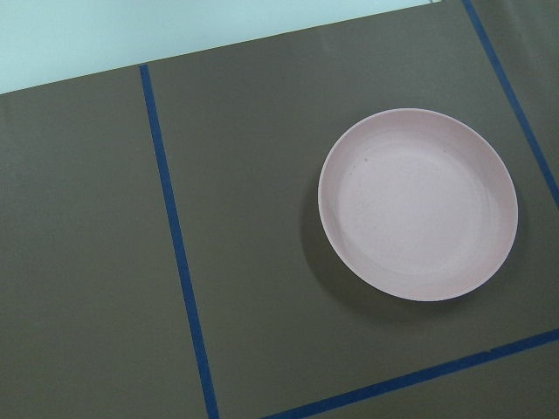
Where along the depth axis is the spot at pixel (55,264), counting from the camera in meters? 0.406 meters.
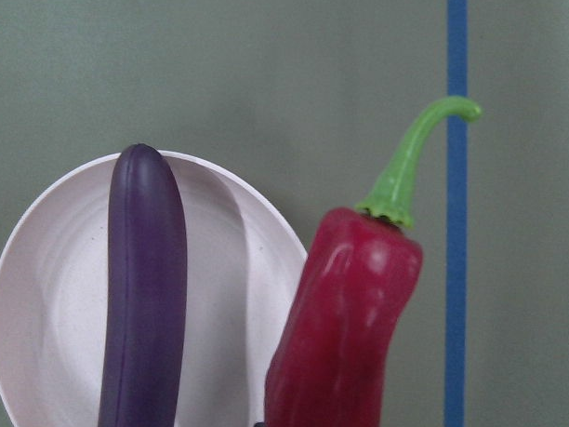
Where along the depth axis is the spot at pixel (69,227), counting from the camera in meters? 0.268 meters.
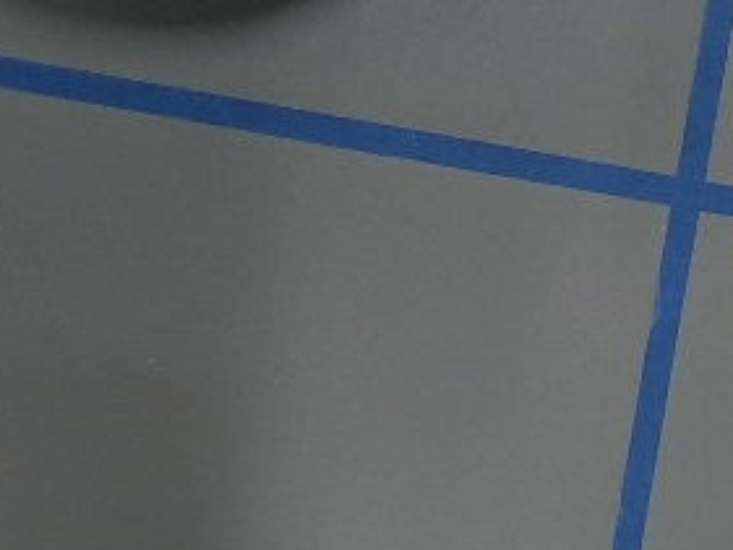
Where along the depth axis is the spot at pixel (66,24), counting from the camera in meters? 0.403 meters.
